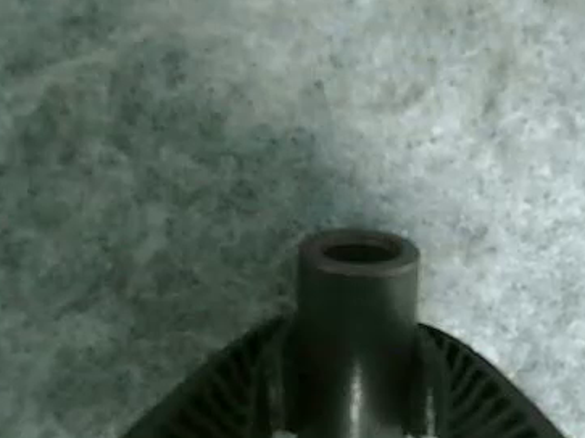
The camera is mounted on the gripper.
Q: What is the true 3D distance from the point at 297,28 to the dark sleeve at 361,290, in cm?
A: Approx. 5.4 centimeters.
Q: Compared with the point at 126,425, is the dark sleeve at 361,290 closer to the camera? Reply YES or NO.
A: YES.
Q: Is the point at 31,100 in front of the point at 471,367, as seen from the camera? Reply YES or NO.
A: NO.
